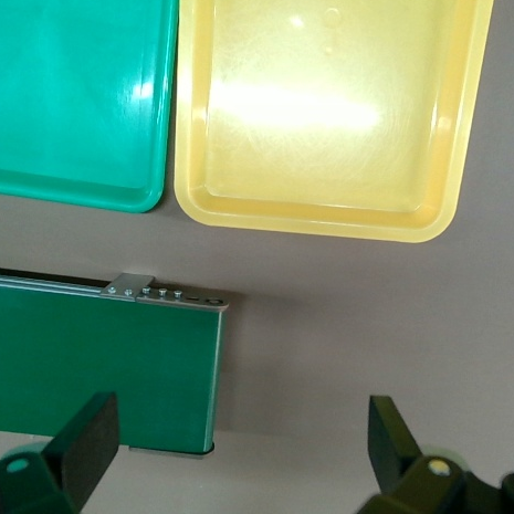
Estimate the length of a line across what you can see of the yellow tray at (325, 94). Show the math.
Actual size ~ 26.4 cm
Edge pixels: (177, 105), (472, 113)
Size in pixels = sqrt((472 - 177)**2 + (113 - 105)**2) = 295 px
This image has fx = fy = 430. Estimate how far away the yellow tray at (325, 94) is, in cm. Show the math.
Distance from the camera = focal length * actual size / size in pixels = 430 * 26.4 / 295 = 38.5 cm
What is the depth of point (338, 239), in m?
0.44
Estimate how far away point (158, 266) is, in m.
0.45
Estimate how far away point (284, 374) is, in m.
0.47
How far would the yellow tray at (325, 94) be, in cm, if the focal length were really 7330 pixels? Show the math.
Distance from the camera = focal length * actual size / size in pixels = 7330 * 26.4 / 295 = 656.0 cm
